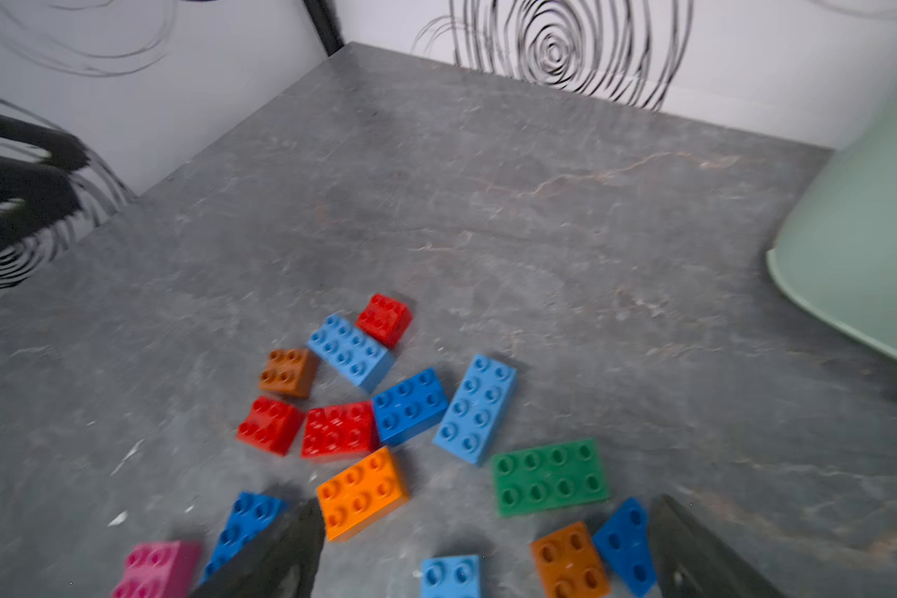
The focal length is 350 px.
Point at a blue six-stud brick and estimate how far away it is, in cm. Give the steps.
Position in the image: (410, 408)
Edge pixels: (377, 425), (442, 390)
Span in the image = √((442 - 377)² + (425 - 390)²) = 74 px
Actual span ≈ 4.8 cm
Distance = focal length × actual span / span in the image = 350 × 4.8 / 74 = 22.7 cm
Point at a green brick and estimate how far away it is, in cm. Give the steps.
Position in the image: (553, 475)
Edge pixels: (494, 486), (602, 468)
Span in the image = √((602 - 494)² + (486 - 468)²) = 109 px
Actual span ≈ 6.4 cm
Distance = focal length × actual span / span in the image = 350 × 6.4 / 109 = 20.6 cm
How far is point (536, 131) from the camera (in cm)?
40.5
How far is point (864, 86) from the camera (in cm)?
30.6
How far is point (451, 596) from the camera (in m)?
0.187
